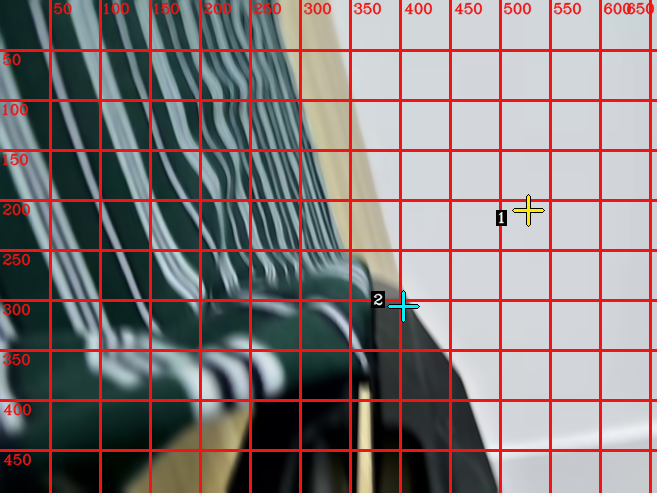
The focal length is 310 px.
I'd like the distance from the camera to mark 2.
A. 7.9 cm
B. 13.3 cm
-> A.
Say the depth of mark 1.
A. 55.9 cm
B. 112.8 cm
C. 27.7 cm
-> A.
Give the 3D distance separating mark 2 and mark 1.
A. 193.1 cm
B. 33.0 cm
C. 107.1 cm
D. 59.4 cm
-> D.
